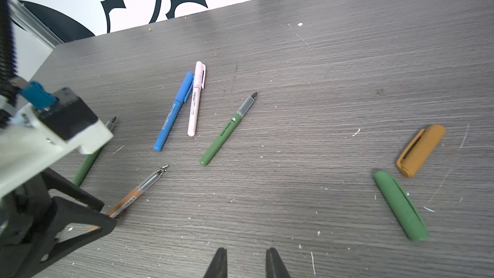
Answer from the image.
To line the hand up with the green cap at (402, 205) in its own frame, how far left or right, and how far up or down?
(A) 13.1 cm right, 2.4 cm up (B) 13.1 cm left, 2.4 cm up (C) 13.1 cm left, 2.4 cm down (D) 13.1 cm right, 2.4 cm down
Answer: D
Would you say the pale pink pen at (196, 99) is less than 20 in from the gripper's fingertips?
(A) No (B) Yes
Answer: B
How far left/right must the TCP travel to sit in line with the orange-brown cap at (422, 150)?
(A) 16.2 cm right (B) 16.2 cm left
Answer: A
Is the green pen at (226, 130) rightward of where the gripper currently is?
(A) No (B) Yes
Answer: A
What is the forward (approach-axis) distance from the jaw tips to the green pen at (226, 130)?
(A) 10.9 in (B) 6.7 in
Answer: B
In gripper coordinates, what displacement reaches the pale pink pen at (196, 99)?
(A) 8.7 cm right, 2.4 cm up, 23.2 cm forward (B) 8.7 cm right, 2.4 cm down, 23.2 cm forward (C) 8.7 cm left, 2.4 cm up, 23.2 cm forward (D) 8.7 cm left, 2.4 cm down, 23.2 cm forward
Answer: C
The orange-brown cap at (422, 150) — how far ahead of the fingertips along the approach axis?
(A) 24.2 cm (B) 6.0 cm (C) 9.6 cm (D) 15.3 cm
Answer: C
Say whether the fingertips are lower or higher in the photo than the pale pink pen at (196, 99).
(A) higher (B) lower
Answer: B
